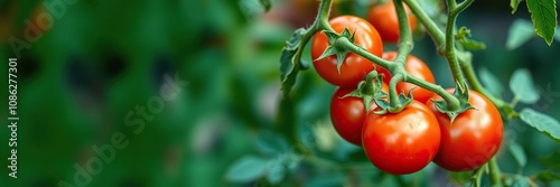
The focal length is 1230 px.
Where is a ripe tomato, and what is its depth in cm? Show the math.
Position in the image: (468, 134)
Edge pixels: (449, 169), (488, 100)
Apparent span = √((488 − 449)² + (169 − 100)²) = 79 px
Physical span ≈ 6.2 cm
Depth = focal length × physical span / apparent span = 1230 × 6.2 / 79 = 96.5 cm
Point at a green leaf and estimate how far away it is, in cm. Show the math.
Position in the image: (290, 61)
Edge pixels: (283, 95), (297, 29)
Apparent span = √((297 − 283)² + (95 − 29)²) = 67 px
Physical span ≈ 5.4 cm
Depth = focal length × physical span / apparent span = 1230 × 5.4 / 67 = 99.1 cm
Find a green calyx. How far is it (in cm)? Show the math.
Position in the image: (337, 49)
Edge pixels: (338, 73), (345, 28)
Apparent span = √((345 − 338)² + (73 − 28)²) = 46 px
Physical span ≈ 3.5 cm
Depth = focal length × physical span / apparent span = 1230 × 3.5 / 46 = 93.6 cm
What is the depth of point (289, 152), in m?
1.319
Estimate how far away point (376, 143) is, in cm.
93.3
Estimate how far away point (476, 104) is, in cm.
96.4
